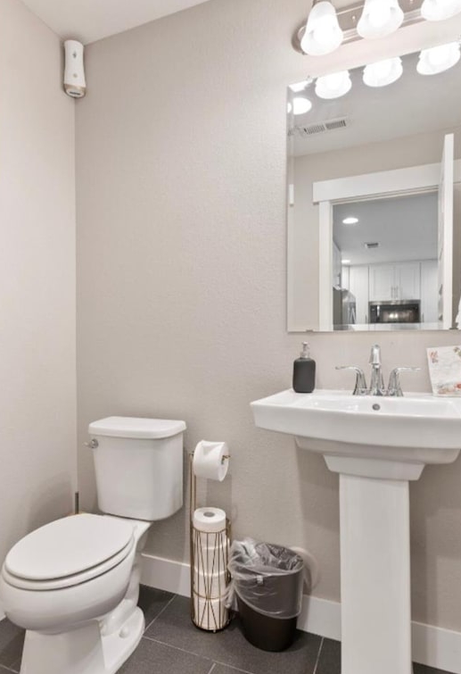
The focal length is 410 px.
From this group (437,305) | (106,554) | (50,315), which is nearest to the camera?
(106,554)

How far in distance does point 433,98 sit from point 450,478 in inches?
50.2

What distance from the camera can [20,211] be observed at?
1696mm

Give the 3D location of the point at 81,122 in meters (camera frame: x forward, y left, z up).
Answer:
(1.98, 0.72, 1.02)

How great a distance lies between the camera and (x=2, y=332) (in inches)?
62.4

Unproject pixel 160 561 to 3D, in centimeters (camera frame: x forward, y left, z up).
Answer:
(173, 31, -99)

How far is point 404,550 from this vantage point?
3.54 ft

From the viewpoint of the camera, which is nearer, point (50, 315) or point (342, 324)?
point (342, 324)

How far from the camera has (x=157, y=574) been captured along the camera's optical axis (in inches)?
68.5

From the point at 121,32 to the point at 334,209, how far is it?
1303mm

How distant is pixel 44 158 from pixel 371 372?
165cm

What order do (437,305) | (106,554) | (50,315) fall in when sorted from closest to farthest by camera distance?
(106,554) < (437,305) < (50,315)

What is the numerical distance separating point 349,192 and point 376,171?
4.2 inches

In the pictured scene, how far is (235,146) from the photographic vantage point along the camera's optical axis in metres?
1.67

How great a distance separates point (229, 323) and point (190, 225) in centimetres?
45

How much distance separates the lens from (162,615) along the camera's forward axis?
1.55m

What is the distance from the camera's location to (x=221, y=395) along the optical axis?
1667 millimetres

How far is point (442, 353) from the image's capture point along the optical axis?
138 centimetres

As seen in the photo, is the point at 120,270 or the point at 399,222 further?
the point at 120,270

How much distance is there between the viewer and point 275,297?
1.60 metres

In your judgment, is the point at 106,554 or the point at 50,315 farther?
the point at 50,315

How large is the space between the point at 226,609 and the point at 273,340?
1.04 metres

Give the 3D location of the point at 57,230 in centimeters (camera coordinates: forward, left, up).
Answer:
(189, 81, 49)
